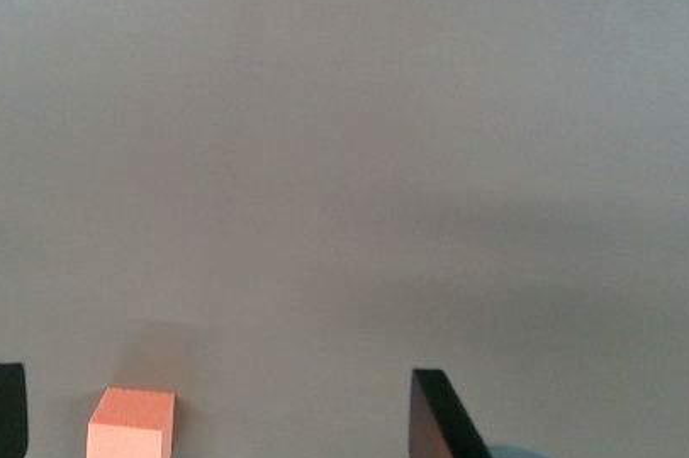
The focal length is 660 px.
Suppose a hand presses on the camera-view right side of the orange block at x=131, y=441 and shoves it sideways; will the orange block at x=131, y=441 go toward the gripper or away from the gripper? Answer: away from the gripper
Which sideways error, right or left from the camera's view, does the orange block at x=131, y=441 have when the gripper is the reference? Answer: left
